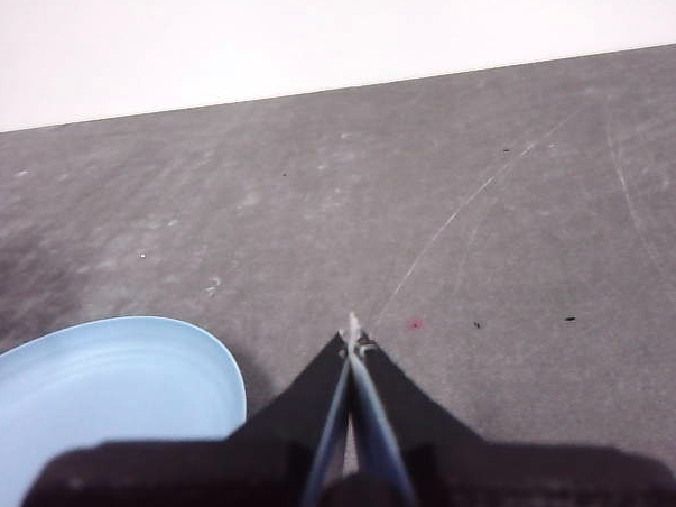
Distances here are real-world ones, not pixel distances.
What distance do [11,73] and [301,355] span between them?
0.762 m

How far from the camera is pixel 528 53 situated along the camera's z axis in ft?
2.297

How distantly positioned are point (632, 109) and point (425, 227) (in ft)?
0.964

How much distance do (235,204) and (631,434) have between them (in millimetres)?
365

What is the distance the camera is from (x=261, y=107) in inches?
28.80

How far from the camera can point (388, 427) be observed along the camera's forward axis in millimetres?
83

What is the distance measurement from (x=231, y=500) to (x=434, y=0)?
28.94 inches

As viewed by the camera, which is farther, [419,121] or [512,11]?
[512,11]

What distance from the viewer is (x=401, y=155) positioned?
1.683 feet

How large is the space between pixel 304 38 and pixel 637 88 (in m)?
0.434

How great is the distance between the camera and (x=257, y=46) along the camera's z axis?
0.733 metres

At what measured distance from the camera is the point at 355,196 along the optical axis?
45.7 cm

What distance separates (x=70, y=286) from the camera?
0.409 meters

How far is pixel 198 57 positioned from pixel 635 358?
27.49 inches

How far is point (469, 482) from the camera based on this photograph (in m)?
0.053

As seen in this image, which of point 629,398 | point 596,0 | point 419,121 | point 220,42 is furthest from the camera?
point 220,42

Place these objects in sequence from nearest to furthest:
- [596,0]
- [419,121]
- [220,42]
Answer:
[419,121], [596,0], [220,42]

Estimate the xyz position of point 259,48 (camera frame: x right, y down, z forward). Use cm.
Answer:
(-11.4, -29.7, 73.5)

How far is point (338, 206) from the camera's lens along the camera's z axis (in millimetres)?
446

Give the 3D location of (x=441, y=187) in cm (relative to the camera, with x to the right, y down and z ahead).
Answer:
(9.1, -5.8, 44.3)

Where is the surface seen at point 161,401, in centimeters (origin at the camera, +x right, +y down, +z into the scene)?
(-9.9, 8.3, 29.0)

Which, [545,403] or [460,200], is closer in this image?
[545,403]
